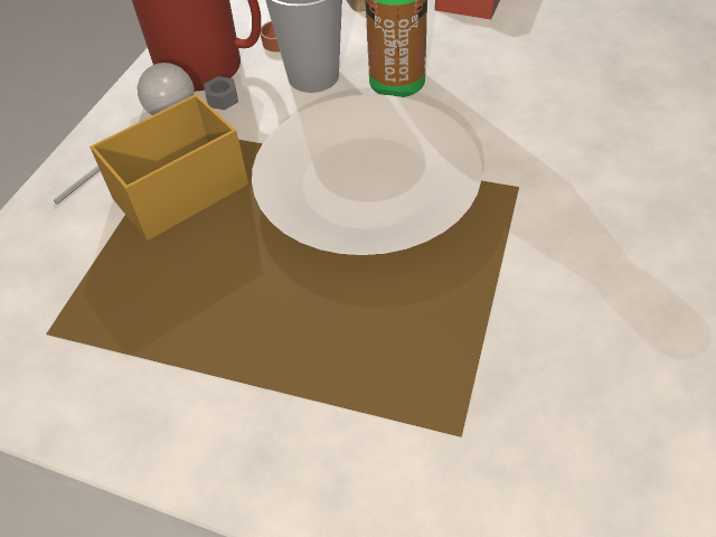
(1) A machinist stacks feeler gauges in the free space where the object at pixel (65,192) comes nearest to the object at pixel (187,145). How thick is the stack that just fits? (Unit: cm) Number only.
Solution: 4.0
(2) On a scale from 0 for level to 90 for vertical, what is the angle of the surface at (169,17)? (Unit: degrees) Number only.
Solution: 89
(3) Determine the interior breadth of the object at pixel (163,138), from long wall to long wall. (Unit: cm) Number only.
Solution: 6.4
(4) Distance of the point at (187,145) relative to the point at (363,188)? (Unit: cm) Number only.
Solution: 17.8
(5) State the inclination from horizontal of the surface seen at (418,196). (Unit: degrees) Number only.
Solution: 0
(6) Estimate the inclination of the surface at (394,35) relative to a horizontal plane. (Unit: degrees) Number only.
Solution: 90
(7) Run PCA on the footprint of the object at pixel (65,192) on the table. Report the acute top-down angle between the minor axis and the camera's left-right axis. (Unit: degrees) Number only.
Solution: 39
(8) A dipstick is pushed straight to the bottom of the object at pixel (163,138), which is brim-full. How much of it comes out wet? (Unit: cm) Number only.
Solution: 6.4
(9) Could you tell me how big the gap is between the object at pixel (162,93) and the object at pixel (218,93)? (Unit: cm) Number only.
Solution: 1.1
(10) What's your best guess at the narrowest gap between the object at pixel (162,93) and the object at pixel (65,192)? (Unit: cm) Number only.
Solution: 5.7
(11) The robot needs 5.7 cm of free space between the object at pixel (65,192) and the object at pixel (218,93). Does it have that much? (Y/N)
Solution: Y
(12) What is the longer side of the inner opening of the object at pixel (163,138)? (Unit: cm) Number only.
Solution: 10.4
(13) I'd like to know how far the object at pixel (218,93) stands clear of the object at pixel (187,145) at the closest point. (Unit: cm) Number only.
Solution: 5.8
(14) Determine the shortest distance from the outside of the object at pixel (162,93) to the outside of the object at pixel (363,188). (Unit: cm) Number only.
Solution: 10.1
